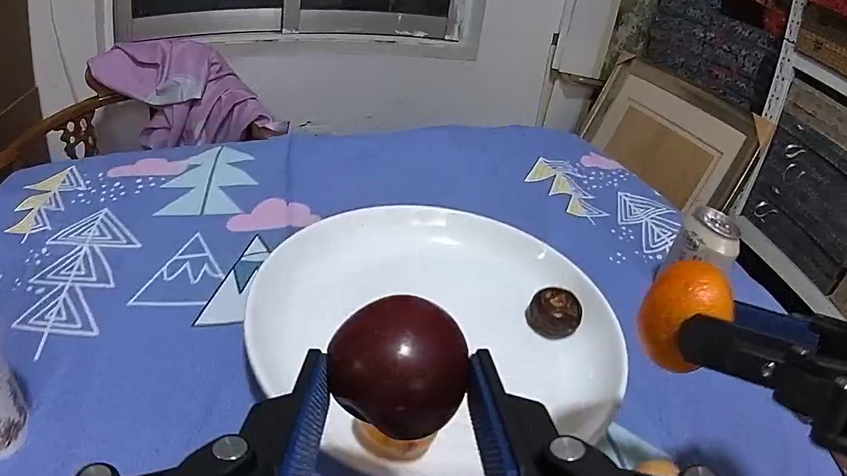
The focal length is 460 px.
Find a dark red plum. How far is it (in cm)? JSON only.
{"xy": [396, 364], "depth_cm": 11.1}
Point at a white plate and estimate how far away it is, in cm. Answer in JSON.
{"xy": [448, 237], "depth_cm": 39.0}
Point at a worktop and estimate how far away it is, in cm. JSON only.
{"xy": [107, 355], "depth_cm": 26.5}
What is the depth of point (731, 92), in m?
1.071
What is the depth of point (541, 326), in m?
0.321
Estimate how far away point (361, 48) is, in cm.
127.8
